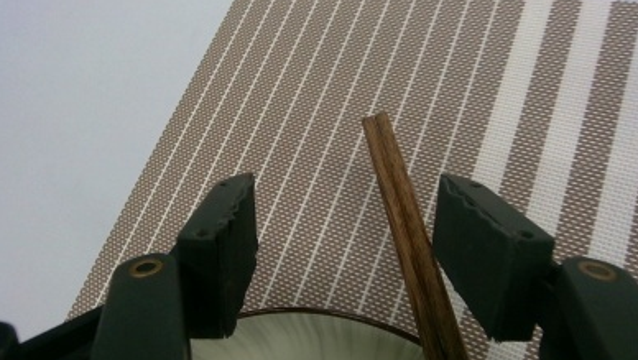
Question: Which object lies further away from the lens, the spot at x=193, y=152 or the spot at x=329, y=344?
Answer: The spot at x=193, y=152.

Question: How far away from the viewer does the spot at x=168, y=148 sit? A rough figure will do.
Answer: 18 centimeters.

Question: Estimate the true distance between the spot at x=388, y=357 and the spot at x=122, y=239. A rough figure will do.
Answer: 14 centimeters.

